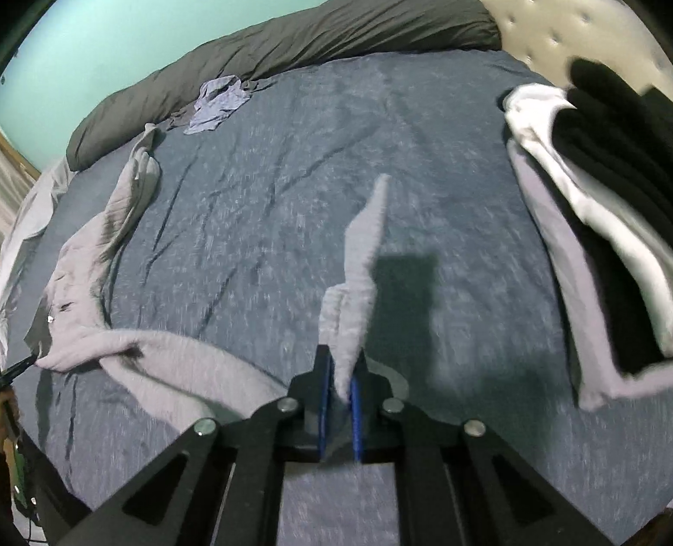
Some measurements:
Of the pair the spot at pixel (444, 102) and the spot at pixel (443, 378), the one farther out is the spot at pixel (444, 102).
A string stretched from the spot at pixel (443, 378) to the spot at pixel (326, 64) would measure 800 mm.
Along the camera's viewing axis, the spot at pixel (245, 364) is 245 mm out.
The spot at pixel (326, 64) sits 589 mm from the camera.
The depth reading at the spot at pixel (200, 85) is 585 mm.
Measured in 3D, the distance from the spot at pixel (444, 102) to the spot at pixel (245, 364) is 534 mm.
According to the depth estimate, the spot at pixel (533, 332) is 191 mm from the camera.
